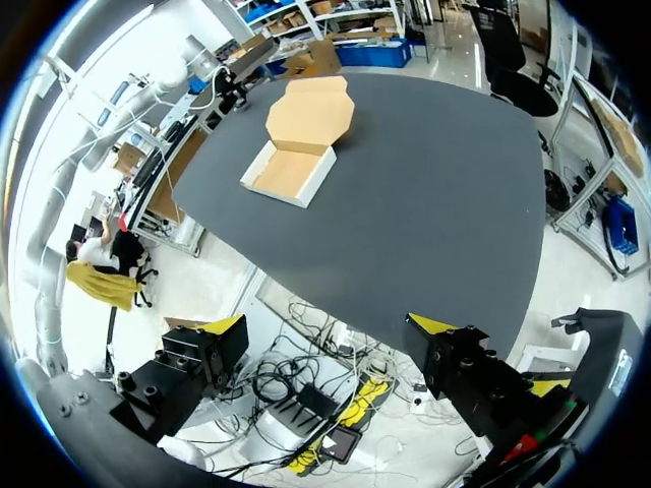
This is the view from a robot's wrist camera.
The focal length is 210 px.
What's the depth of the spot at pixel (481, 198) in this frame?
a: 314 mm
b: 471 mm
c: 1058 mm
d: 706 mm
a

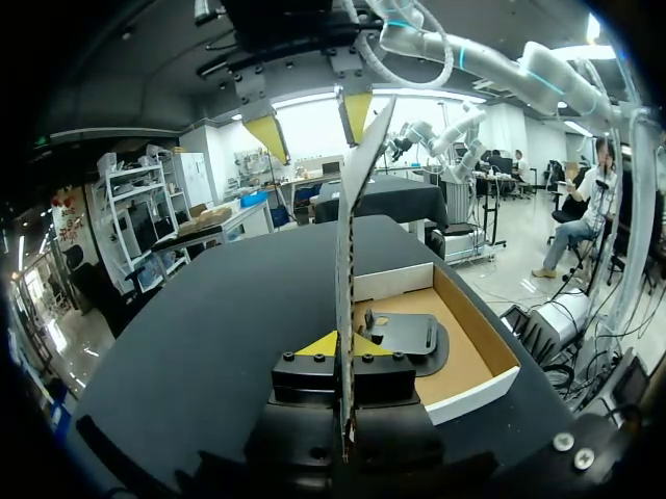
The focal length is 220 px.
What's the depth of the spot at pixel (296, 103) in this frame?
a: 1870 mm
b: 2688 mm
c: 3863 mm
c

